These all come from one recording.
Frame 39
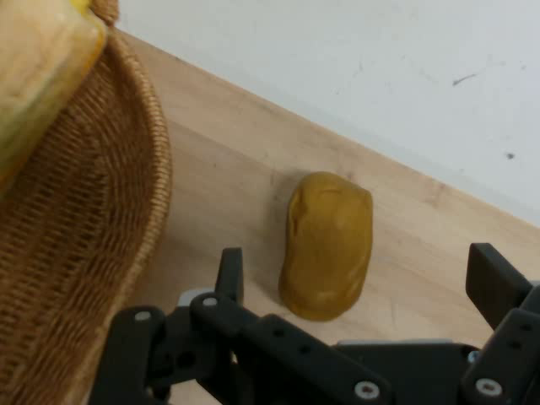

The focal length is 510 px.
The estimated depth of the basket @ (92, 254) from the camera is 0.32 m.
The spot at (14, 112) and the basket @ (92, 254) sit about 0.10 m from each other.
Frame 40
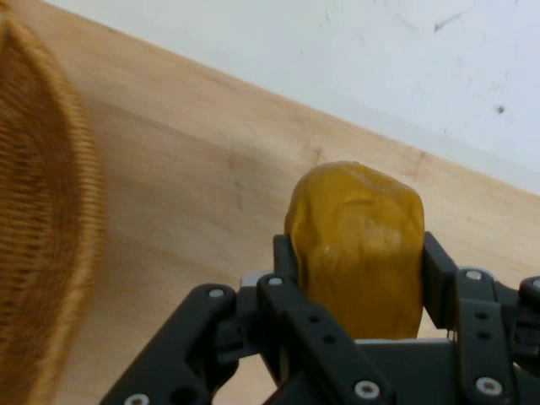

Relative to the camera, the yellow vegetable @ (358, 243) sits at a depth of 0.17 m.
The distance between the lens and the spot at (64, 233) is 0.30 m.
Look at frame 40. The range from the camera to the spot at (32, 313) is 0.29 m.
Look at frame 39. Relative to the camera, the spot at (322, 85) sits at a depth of 0.40 m.
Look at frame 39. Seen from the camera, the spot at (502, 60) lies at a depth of 0.42 m.
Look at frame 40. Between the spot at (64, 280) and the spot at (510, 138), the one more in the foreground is the spot at (64, 280).
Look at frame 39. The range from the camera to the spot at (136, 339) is 0.12 m.
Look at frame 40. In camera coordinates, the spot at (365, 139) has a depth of 0.33 m.
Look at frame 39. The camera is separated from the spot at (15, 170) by 0.30 m.
